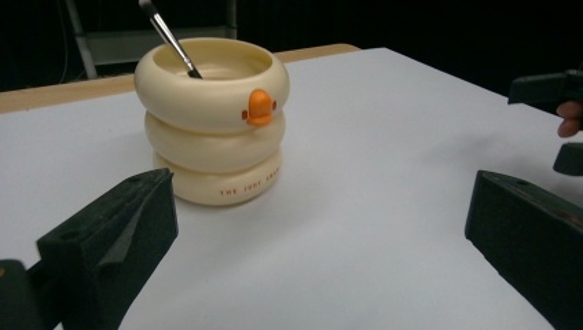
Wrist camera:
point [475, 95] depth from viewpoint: 47 cm
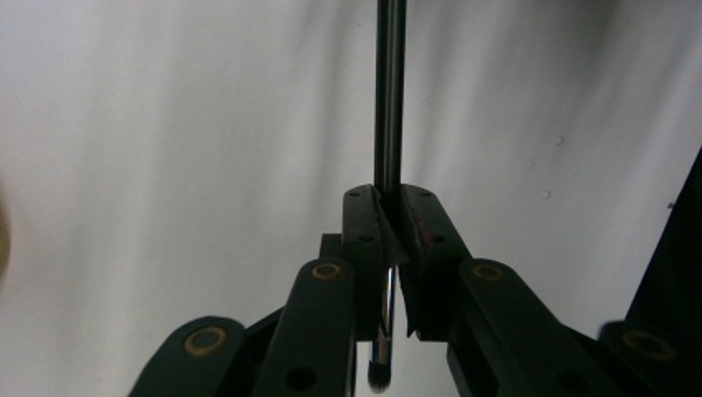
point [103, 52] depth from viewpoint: 13 cm
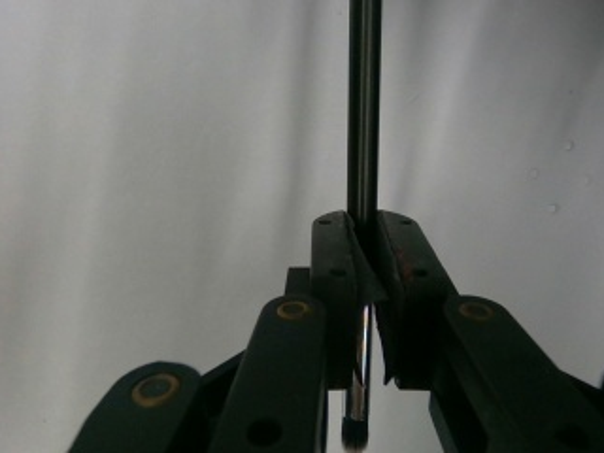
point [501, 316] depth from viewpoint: 7 cm
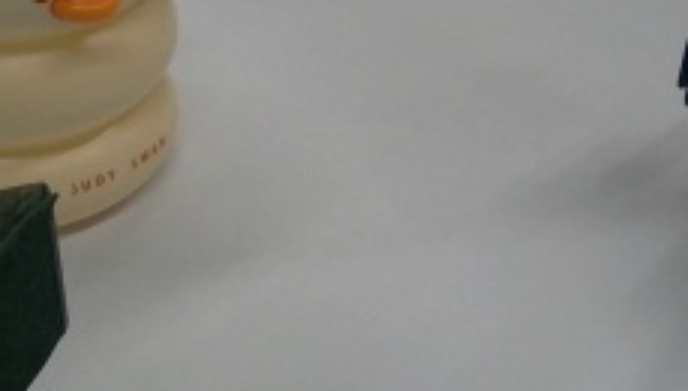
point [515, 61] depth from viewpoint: 34 cm
